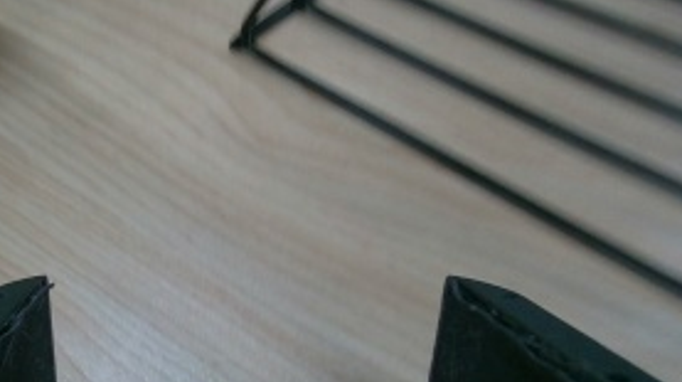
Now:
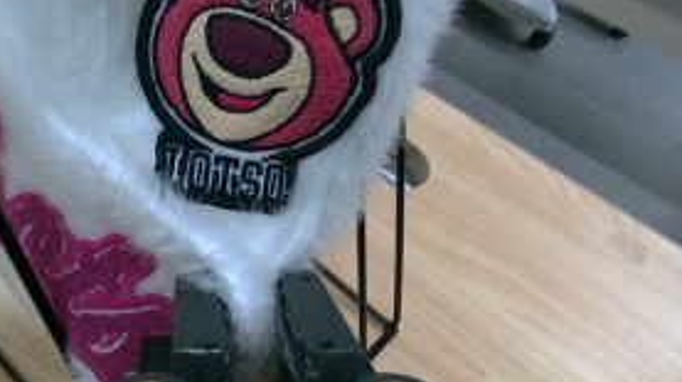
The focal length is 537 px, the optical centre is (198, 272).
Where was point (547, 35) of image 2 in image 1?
out of view
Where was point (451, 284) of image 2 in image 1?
out of view
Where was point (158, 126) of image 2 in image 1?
out of view
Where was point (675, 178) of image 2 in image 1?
out of view
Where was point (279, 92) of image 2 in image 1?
out of view
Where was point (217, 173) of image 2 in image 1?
out of view
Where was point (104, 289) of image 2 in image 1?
out of view
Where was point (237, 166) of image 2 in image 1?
out of view
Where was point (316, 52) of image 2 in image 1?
out of view
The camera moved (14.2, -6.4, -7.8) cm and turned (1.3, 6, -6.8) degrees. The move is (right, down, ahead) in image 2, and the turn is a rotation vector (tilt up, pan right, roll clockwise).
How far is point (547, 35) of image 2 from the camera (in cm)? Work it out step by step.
Same point in image 1: out of view, so can't triangulate
Depth by eye: about 149.0 cm
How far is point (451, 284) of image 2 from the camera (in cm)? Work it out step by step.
Same point in image 1: out of view, so can't triangulate
Depth by eye: about 30.0 cm
